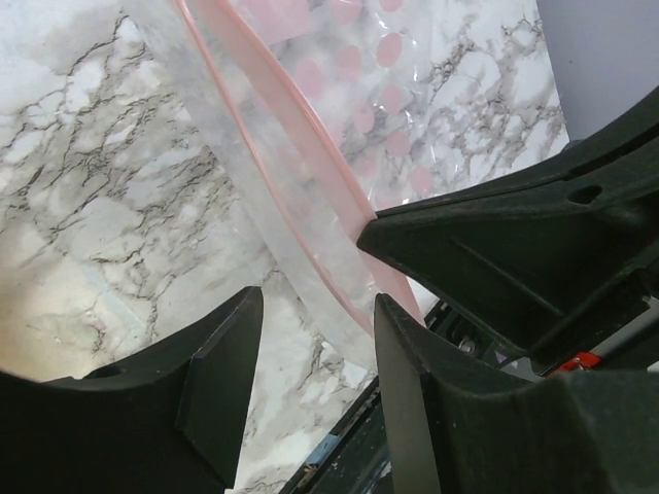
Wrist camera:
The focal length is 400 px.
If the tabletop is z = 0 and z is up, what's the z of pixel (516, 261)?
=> roughly 0.206 metres
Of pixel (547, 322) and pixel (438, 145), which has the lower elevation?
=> pixel (438, 145)
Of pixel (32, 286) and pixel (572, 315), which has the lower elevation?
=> pixel (32, 286)
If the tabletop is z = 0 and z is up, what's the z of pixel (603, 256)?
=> roughly 0.231 metres
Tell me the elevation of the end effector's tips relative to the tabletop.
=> roughly 0.162 metres
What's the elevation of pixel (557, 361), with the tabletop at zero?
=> roughly 0.220 metres
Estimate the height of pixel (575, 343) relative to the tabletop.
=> roughly 0.225 metres
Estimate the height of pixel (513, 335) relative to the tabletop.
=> roughly 0.203 metres
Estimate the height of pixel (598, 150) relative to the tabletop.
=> roughly 0.224 metres
